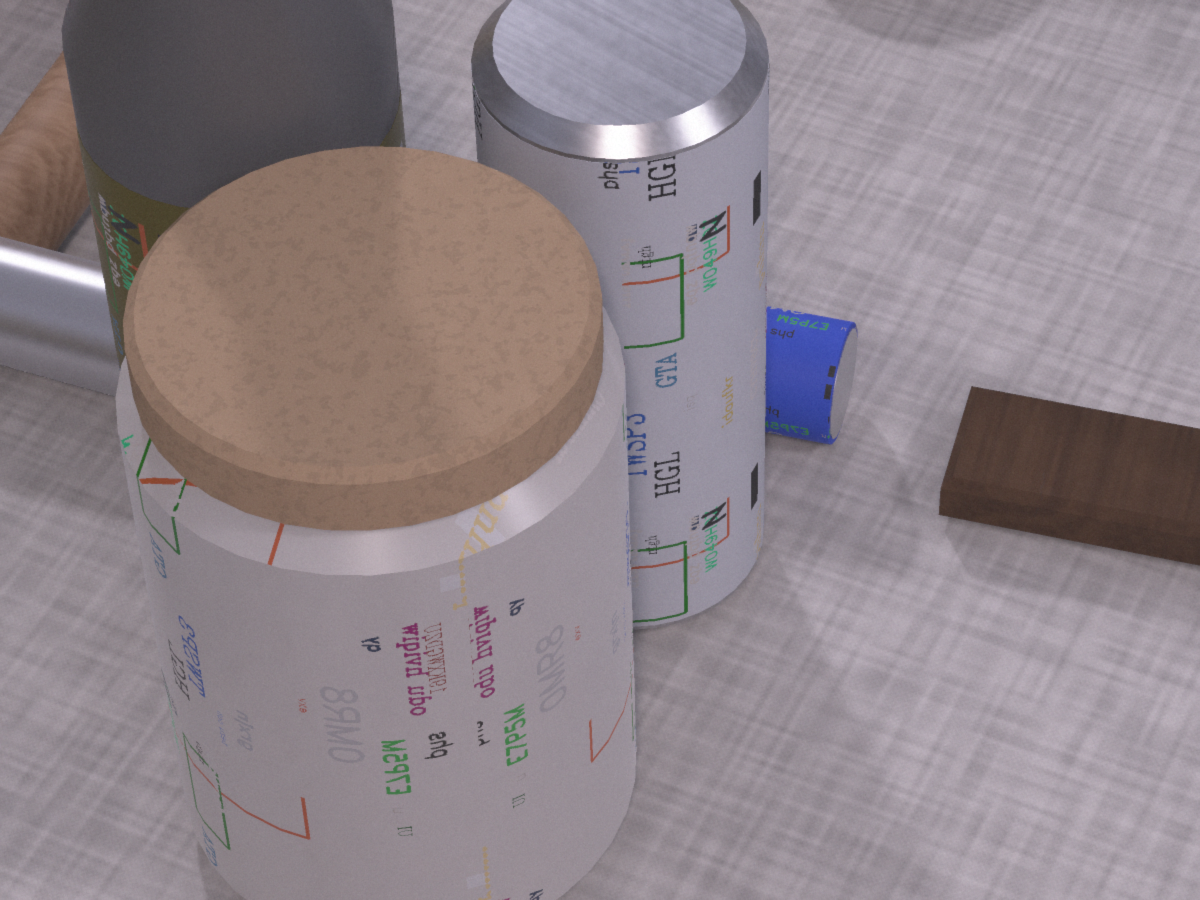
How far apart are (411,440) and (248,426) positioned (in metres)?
0.027

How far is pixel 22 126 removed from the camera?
0.780 meters

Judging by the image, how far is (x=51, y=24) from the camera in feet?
2.763

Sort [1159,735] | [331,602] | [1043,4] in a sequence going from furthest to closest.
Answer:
[1043,4] > [1159,735] > [331,602]

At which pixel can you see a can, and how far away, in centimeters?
(663,246), 62.9 centimeters

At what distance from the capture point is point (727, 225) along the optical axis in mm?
634

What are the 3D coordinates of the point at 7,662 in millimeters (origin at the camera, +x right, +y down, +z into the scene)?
(-118, 42, 708)

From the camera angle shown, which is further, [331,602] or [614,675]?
[614,675]

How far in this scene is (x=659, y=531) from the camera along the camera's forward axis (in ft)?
2.242

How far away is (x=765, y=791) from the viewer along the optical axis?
0.681 m

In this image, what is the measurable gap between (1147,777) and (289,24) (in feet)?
0.723

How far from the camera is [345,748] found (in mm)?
608

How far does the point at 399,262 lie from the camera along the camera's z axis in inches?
23.43

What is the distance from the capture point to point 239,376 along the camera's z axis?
22.75 inches

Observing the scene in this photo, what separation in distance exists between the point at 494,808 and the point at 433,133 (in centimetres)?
23.1

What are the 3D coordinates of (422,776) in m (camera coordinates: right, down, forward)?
(-0.031, 0.057, 0.614)

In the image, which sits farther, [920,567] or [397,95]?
[920,567]

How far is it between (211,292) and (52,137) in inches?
7.82
